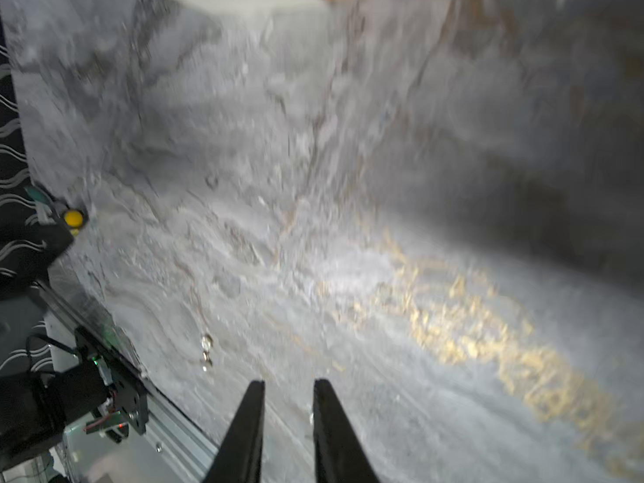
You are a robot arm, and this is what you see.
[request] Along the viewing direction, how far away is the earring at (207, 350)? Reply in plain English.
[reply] I'd say 266 mm.
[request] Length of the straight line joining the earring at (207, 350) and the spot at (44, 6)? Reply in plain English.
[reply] Estimated: 415 mm.
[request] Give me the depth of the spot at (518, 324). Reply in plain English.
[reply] The camera is 138 mm from the spot at (518, 324).
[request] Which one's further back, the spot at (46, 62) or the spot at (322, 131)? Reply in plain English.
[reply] That's the spot at (46, 62).
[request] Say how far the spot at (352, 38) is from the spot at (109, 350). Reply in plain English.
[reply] approx 475 mm
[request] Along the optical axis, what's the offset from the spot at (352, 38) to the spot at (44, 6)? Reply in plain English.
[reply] The gap is 156 mm.
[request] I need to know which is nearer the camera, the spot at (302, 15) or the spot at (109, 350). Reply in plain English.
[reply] The spot at (302, 15) is the nearer one.
